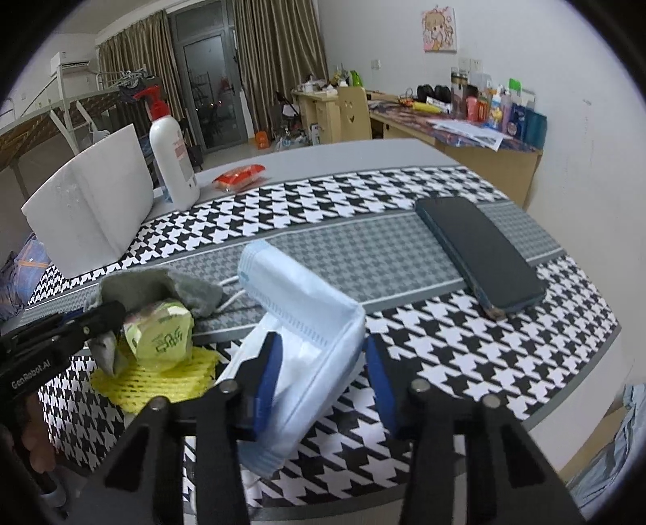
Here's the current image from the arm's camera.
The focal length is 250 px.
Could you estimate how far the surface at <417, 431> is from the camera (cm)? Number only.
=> 6.2
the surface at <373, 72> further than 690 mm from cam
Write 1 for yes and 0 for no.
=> 1
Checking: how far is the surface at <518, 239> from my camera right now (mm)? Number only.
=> 217
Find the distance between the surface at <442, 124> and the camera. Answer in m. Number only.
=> 0.625
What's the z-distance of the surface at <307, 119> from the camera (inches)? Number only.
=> 86.8
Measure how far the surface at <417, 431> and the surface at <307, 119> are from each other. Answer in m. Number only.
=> 2.720
